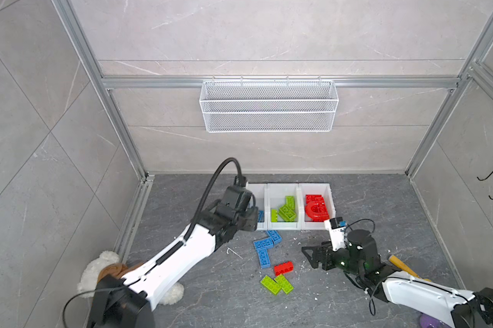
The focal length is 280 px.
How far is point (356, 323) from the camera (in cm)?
83.8
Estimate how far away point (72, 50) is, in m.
0.829
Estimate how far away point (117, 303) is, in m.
0.481
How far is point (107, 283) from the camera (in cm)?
44.4
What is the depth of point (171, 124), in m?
1.079
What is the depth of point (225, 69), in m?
0.915
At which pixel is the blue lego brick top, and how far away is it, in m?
(276, 237), 1.006 m
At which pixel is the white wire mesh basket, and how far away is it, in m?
(312, 109), 0.899 m
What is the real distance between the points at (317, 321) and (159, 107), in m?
0.901
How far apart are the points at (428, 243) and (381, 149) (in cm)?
41.5
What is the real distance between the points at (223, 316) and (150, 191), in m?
0.615
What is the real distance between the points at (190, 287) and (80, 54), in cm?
79.1
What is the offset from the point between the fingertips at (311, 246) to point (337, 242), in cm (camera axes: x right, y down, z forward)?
5.7, -2.8, -8.9
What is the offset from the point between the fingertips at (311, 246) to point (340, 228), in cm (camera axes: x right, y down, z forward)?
6.4, -6.7, -9.7
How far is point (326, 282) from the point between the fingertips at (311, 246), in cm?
13.8
